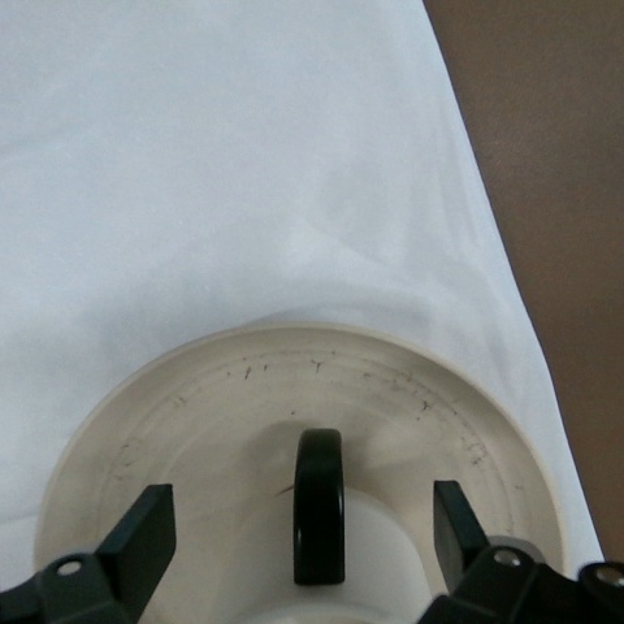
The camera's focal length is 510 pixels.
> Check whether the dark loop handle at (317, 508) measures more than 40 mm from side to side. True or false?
false
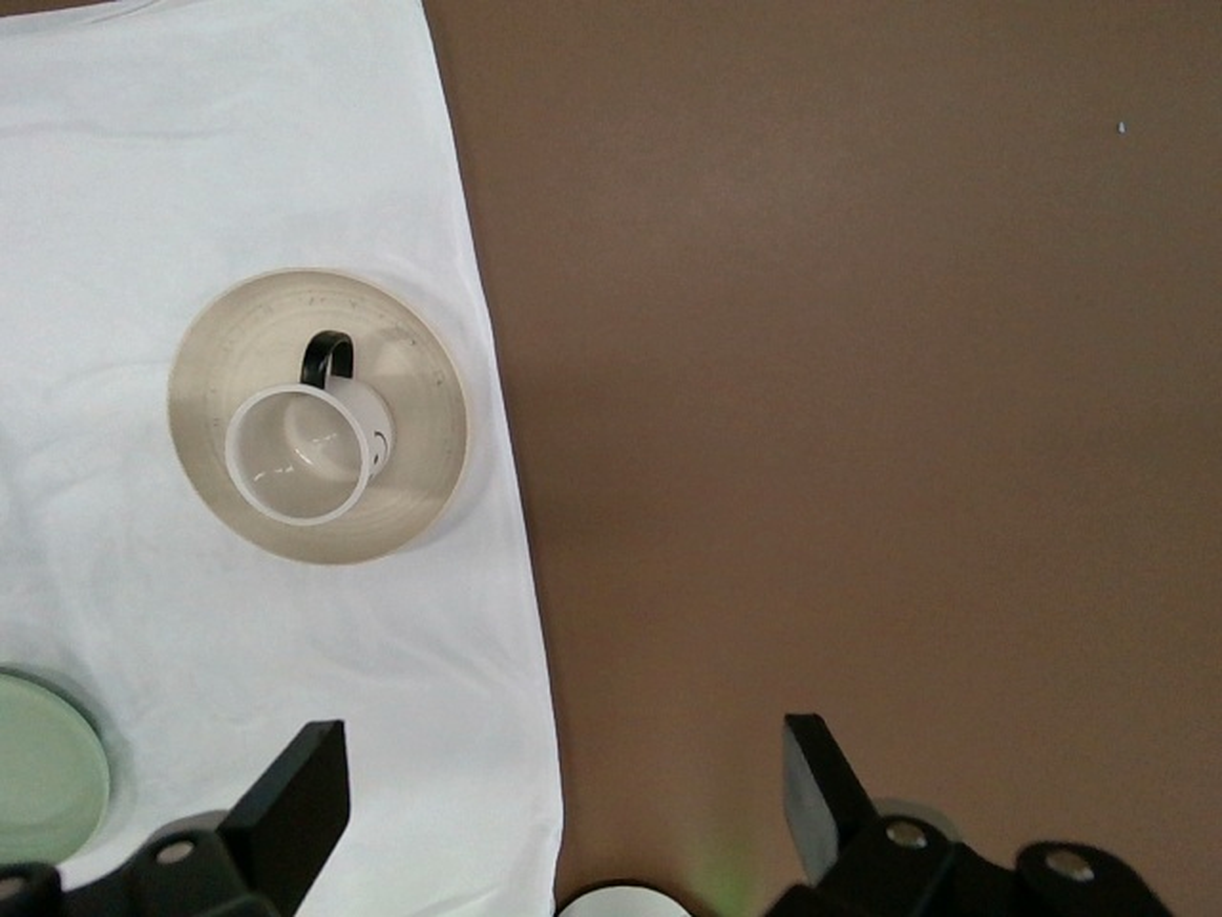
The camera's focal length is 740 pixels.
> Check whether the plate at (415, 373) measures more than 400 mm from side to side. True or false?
false
